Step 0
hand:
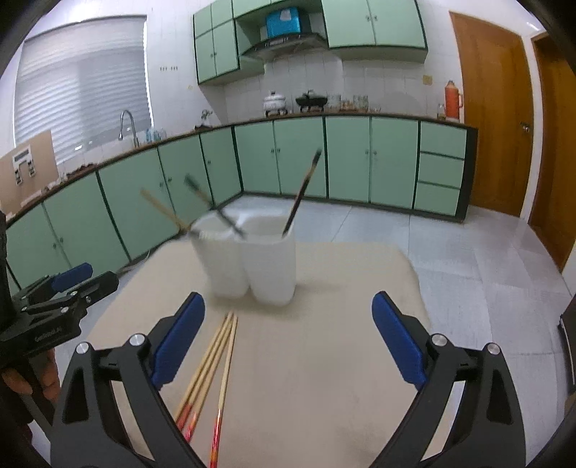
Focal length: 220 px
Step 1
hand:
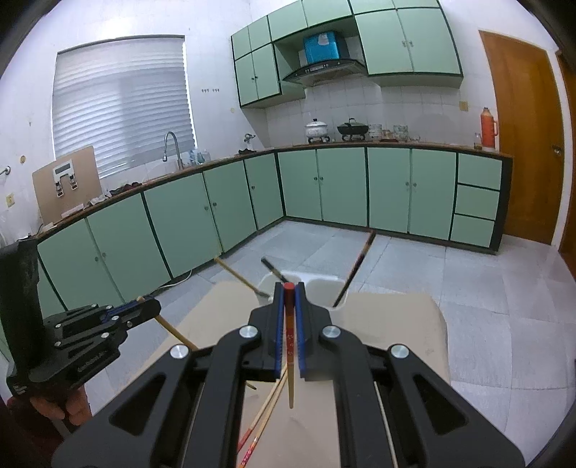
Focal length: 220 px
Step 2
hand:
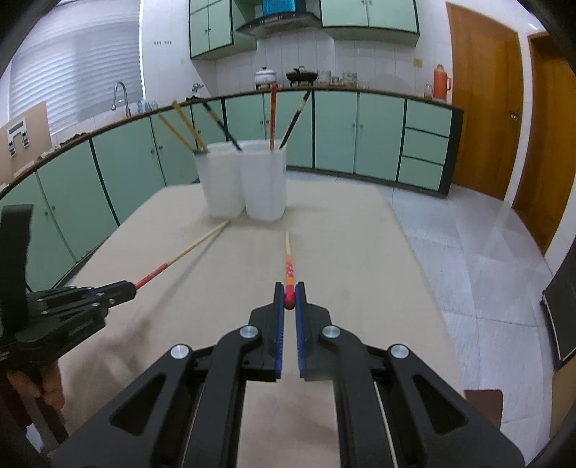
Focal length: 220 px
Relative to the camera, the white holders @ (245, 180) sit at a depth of 0.3 m.
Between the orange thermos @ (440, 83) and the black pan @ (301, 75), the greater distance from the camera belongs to the black pan.
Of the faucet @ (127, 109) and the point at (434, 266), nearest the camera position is the point at (434, 266).
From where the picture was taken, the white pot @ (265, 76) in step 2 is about 1.7 m away.
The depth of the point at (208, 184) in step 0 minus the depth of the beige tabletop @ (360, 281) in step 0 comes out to 1.5 m.
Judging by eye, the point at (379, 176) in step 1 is 1.6 m from the camera.
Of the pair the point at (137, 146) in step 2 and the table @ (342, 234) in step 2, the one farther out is the point at (137, 146) in step 2.
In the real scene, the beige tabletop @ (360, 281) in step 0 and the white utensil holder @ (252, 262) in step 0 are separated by 0.2 m, point to point.
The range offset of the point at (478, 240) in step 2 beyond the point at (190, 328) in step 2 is 0.9 m.
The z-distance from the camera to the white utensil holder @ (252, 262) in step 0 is 0.3 m.
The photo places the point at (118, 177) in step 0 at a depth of 1.1 m.
